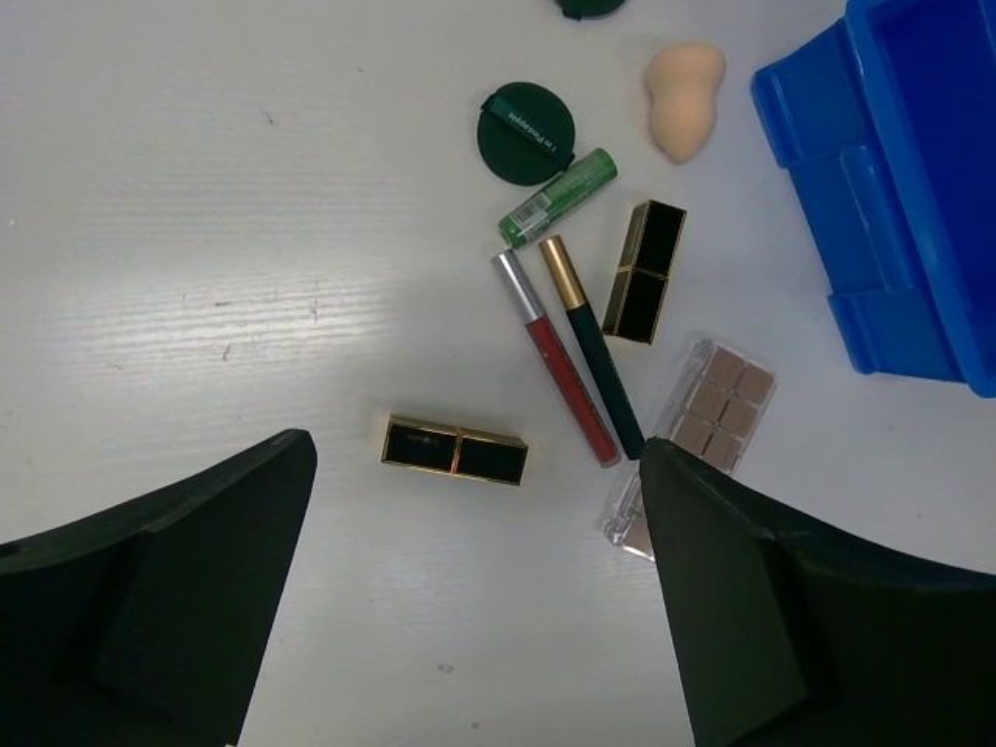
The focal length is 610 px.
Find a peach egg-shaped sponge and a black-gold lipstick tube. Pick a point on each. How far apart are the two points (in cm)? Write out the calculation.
Peach egg-shaped sponge: at (687, 73), depth ≈ 30.3 cm
Black-gold lipstick tube: at (585, 327), depth ≈ 32.8 cm
Difference in the image plane ≈ 13.3 cm
Depth difference = 32.8 - 30.3 = 2.5 cm
Distance = √(difference in the image plane² + depth difference²) = √(13.3² + 2.5²) = 13.5 cm
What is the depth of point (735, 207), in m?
0.35
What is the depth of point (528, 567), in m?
0.35
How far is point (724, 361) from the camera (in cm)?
34.5
